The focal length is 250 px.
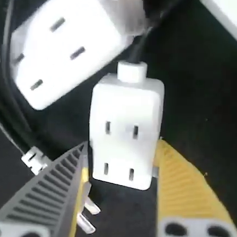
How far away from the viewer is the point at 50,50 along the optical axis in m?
0.100

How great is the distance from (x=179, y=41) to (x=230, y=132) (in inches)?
2.04

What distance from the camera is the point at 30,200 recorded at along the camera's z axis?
8.8 centimetres

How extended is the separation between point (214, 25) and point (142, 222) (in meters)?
0.114

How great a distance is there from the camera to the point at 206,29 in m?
0.107

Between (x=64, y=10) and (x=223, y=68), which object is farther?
(x=223, y=68)

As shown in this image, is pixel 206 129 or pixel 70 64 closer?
pixel 70 64

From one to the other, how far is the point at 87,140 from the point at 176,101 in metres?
0.050

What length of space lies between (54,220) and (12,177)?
75mm

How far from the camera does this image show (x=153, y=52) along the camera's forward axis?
112mm

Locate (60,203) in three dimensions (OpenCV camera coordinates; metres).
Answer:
(-0.021, 0.030, 0.089)

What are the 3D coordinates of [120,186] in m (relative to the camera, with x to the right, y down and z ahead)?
(0.001, 0.039, 0.143)

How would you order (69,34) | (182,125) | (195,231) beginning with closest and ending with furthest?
(195,231) < (69,34) < (182,125)

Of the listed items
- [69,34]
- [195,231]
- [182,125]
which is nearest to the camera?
[195,231]

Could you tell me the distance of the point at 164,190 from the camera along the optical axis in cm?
9.4

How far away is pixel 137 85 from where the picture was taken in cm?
10.2

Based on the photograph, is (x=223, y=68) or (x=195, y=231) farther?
(x=223, y=68)

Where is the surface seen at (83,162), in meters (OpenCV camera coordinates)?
(-0.016, 0.020, 0.111)

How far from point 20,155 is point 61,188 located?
0.054 metres

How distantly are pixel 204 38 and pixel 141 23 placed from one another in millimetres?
29

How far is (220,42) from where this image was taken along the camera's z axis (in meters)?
0.109

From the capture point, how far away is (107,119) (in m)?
0.107

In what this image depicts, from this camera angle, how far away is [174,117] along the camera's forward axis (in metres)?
0.124
